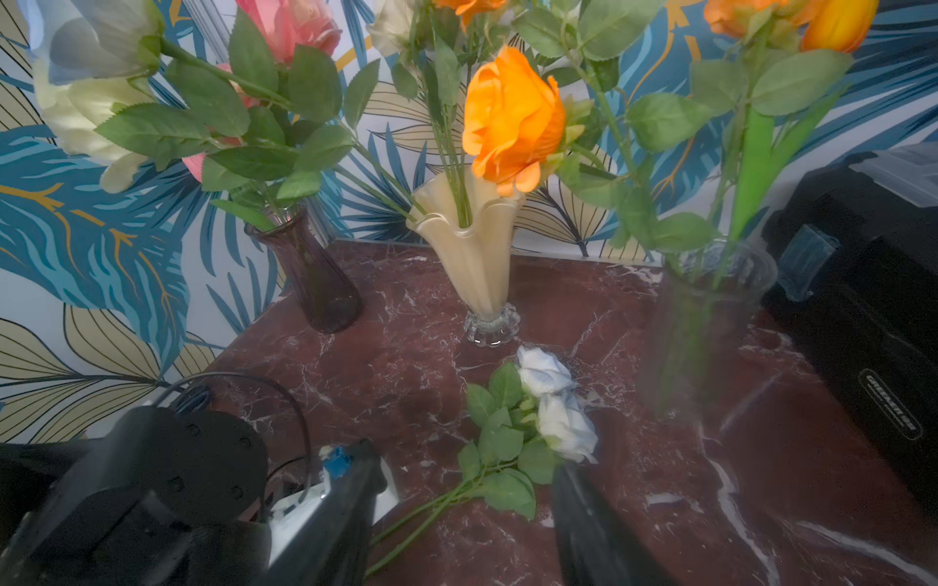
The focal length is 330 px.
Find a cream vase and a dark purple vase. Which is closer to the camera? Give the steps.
Cream vase: pixel (474, 251), depth ≈ 38.7 cm
Dark purple vase: pixel (327, 294), depth ≈ 58.4 cm
Comparison: 38.7 < 58.4
Answer: cream vase
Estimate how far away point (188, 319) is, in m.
0.650
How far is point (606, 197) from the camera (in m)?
0.207
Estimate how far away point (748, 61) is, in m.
0.250
